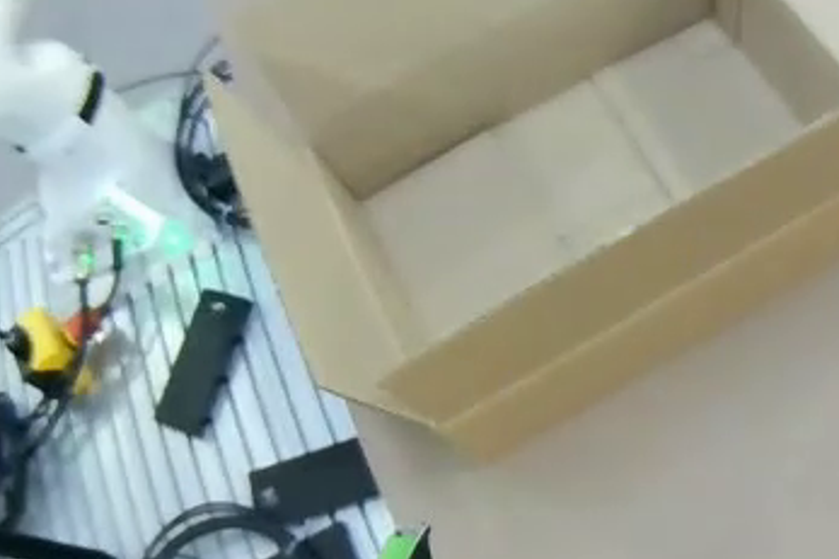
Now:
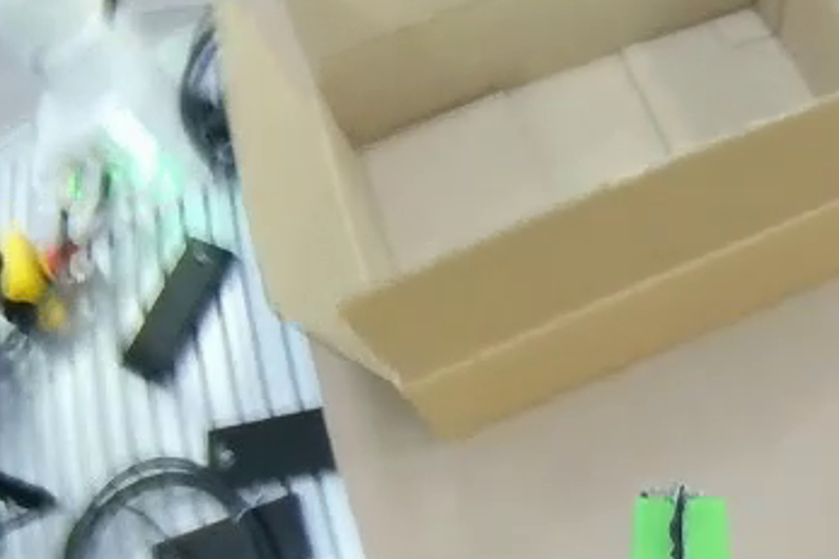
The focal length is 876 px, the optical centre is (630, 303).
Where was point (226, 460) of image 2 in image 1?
[269, 499]
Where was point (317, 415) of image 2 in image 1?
[353, 445]
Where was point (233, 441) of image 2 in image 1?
[274, 480]
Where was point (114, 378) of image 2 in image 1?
[151, 433]
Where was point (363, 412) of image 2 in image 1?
[403, 449]
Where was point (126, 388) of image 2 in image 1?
[164, 441]
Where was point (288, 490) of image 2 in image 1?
[334, 519]
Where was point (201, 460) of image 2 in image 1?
[247, 502]
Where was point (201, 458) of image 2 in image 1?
[246, 500]
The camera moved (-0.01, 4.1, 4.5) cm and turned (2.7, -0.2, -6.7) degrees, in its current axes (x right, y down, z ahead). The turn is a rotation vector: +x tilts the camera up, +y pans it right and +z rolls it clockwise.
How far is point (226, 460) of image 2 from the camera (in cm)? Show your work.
Same point in image 1: (269, 499)
Lens distortion: too large to triangulate
Depth by eye: about 69.6 cm
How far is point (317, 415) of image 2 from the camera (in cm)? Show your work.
Same point in image 1: (353, 445)
Lens distortion: too large to triangulate
Depth by eye: about 71.4 cm
